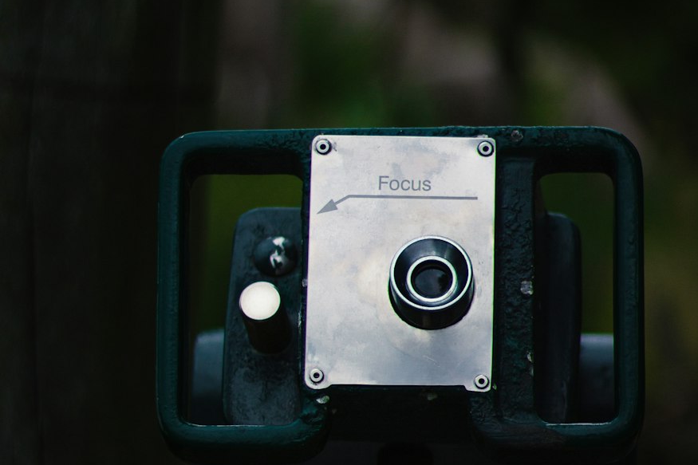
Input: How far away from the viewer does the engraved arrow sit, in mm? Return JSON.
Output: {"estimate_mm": 1055}
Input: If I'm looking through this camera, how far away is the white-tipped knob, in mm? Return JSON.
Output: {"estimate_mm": 1081}
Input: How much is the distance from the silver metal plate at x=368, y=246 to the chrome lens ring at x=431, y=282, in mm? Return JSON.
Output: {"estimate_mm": 44}
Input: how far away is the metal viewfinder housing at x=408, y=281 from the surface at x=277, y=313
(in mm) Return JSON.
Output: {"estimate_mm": 96}
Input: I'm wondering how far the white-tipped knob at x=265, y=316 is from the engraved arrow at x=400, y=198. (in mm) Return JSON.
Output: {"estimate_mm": 113}
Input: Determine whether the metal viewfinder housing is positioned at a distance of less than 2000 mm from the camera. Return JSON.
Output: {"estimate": true}
